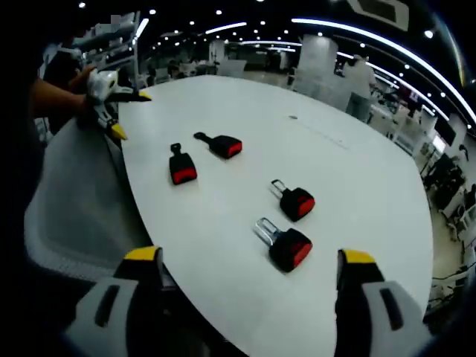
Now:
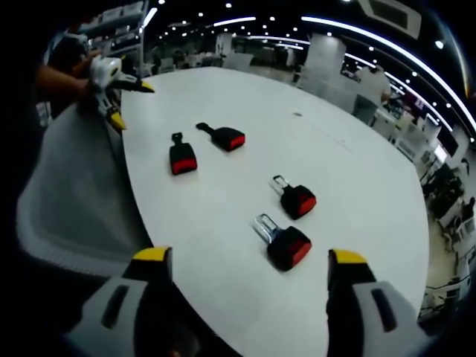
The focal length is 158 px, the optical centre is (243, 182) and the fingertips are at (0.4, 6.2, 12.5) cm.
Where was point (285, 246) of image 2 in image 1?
[286, 247]
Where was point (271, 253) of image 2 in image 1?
[273, 255]
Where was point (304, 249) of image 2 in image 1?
[305, 250]
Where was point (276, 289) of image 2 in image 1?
[279, 290]
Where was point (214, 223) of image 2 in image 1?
[215, 229]
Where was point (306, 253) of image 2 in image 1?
[307, 253]
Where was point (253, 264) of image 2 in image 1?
[255, 267]
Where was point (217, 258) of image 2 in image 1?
[220, 262]
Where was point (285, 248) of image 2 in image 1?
[286, 249]
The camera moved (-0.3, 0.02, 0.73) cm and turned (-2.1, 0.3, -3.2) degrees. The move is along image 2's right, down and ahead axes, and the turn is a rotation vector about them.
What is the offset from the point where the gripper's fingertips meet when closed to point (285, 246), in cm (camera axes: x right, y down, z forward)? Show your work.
Same point in image 1: (286, 247)
Lens distortion: small
Corrected for the turn = (286, 247) rotated by (2.1, -0.3, 3.2) degrees = (281, 242)
Parallax in x = 281 - 285 = -4 px, too small to triangulate
Depth by eye ~ 18.3 cm
Right of the camera ~ 5.3 cm
Down from the camera ~ 8.1 cm
Offset = (right, down, depth) - fingertips = (5.3, 8.1, 18.3) - (0.4, 6.2, 12.5) = (4.9, 1.9, 5.8) cm
Between the fingers? no
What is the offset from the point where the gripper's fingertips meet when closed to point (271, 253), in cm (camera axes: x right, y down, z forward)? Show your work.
Same point in image 1: (273, 255)
Lens distortion: small
Corrected for the turn = (273, 255) rotated by (2.1, -0.3, 3.2) degrees = (268, 250)
Parallax in x = 268 - 271 = -3 px, too small to triangulate
Depth by eye ~ 18.9 cm
Right of the camera ~ 3.6 cm
Down from the camera ~ 9.3 cm
Offset = (right, down, depth) - fingertips = (3.6, 9.3, 18.9) - (0.4, 6.2, 12.5) = (3.2, 3.1, 6.4) cm
Between the fingers? no
